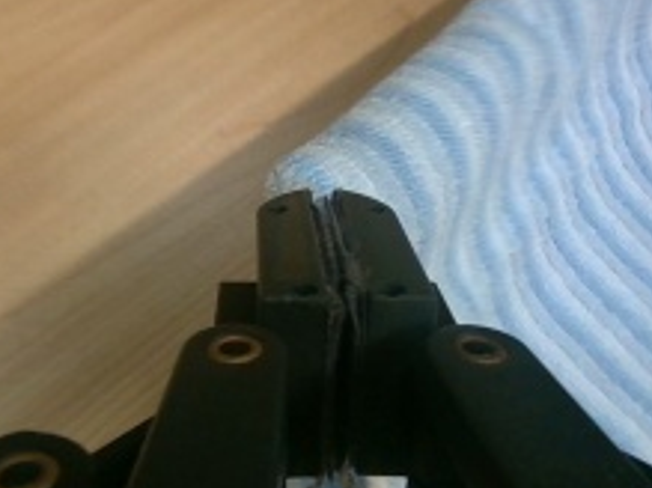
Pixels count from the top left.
Measure the surface at (585, 275) to the cloth at pixel (611, 194), straight line. Use metres. Leave out the unit. 0.035
Is the surface at (186, 150) less than 0.3 m away from where the picture was taken? yes
